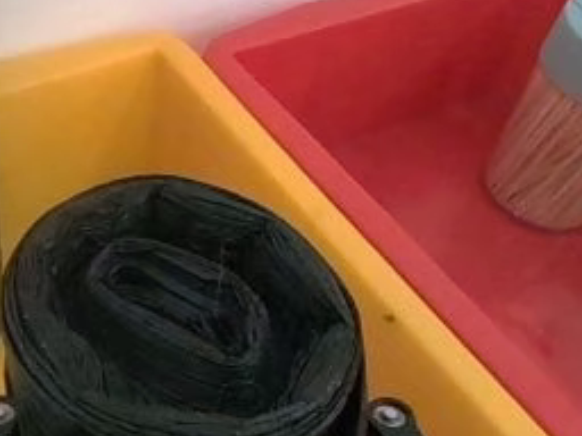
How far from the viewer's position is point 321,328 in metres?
0.133

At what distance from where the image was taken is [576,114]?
345 millimetres

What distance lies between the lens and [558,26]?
344 mm

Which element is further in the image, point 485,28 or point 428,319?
point 485,28

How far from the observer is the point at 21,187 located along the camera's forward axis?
302 millimetres

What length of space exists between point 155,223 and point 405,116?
282 millimetres

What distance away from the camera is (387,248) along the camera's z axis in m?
0.254

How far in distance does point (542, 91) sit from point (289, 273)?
23.8cm

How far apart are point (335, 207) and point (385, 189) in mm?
123

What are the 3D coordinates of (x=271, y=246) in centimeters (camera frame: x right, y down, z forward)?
(-0.3, 0.4, 14.1)

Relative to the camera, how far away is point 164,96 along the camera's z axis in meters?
0.309

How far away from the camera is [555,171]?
1.192 feet

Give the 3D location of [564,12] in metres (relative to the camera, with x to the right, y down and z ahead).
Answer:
(0.095, -0.072, 0.341)

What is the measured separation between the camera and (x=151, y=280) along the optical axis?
0.134 m

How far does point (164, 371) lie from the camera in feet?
0.398

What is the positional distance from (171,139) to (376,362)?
0.393 ft

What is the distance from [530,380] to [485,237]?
161 mm

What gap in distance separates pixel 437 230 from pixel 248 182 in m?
0.116

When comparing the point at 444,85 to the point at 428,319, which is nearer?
the point at 428,319

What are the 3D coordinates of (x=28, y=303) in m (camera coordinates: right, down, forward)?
(-0.037, 0.012, 0.124)
